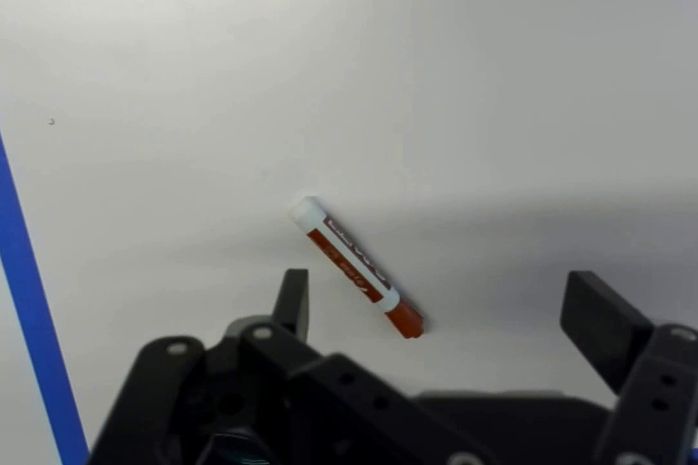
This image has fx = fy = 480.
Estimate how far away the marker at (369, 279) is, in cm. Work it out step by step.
Physical span ≈ 11.7 cm
Edge pixels: (298, 203), (420, 335)
Span in pixels = √((420 − 298)² + (335 − 203)²) = 180 px
Depth = focal length × physical span / span in pixels = 480 × 11.7 / 180 = 31.2 cm
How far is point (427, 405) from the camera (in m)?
0.092
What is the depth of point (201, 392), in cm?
10.6
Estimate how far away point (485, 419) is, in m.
0.089
